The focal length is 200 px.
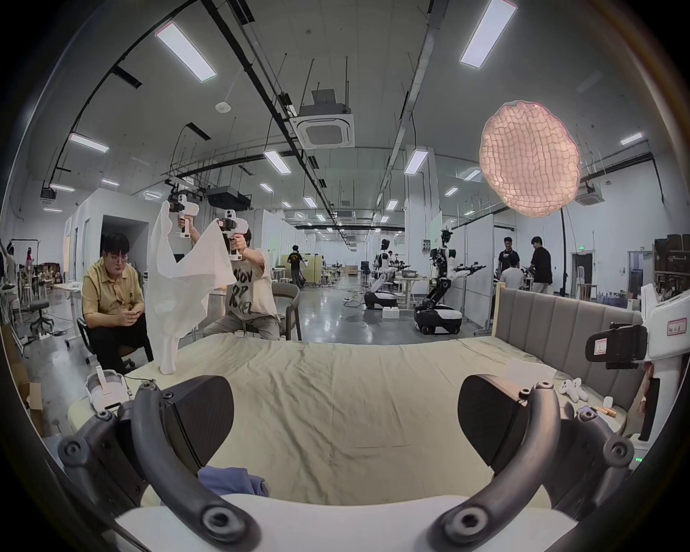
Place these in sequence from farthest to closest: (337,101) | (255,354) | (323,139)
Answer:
(337,101) → (323,139) → (255,354)

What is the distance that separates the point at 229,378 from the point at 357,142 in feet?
23.117

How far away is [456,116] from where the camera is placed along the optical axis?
371.4 centimetres

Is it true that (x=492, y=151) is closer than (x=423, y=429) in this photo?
No

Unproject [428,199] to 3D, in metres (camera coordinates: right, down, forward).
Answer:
(2.684, -2.481, 5.973)

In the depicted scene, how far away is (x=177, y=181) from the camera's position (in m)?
4.756

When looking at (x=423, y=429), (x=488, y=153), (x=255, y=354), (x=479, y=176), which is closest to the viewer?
(x=423, y=429)

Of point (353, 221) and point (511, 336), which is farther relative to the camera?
point (353, 221)

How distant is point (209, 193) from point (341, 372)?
7.299 meters

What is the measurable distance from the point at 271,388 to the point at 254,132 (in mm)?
6651

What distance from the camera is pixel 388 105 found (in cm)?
391.7

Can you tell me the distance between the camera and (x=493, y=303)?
255.9 centimetres

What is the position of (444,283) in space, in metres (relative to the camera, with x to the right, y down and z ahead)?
(1.455, 0.108, 2.762)

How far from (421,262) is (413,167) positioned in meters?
2.751

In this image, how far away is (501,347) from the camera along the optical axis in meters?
0.960

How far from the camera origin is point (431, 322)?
2.643m

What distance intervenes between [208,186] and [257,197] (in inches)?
80.31

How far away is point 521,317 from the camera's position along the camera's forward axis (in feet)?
2.977

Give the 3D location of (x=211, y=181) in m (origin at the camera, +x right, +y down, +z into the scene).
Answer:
(-4.929, -3.500, 5.947)

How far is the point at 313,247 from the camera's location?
7824mm

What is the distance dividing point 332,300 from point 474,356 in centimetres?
458.3

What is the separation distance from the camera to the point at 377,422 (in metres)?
0.517
